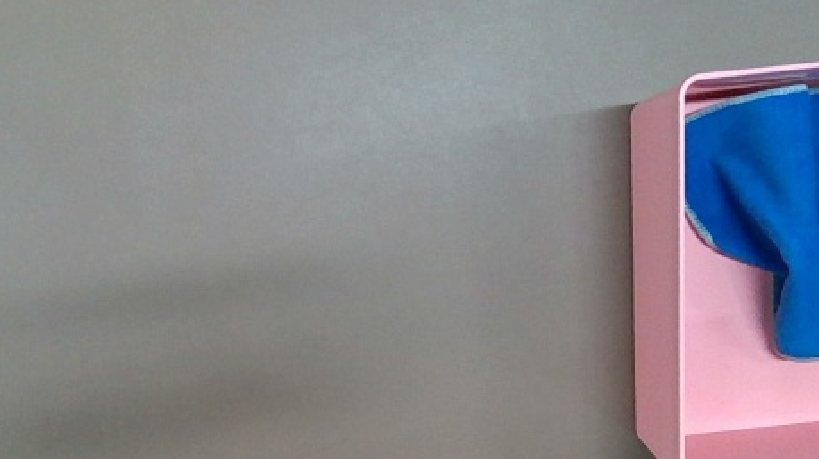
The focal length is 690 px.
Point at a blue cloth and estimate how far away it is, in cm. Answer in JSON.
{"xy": [782, 191], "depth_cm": 54.9}
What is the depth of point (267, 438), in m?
0.64
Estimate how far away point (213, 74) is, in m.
0.57
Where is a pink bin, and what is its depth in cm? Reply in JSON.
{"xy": [739, 420], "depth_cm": 63.5}
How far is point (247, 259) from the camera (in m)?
0.60
